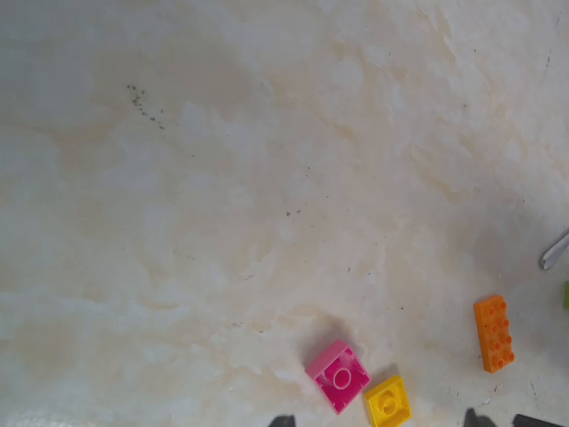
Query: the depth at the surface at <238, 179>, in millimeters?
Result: 233 millimeters.
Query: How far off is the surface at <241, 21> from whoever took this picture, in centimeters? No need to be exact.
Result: 24 centimeters.
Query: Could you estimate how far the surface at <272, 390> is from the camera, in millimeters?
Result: 227 millimeters.
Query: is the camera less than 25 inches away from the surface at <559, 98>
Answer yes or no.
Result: Yes.
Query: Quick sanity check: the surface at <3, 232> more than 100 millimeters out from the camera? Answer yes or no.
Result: Yes.
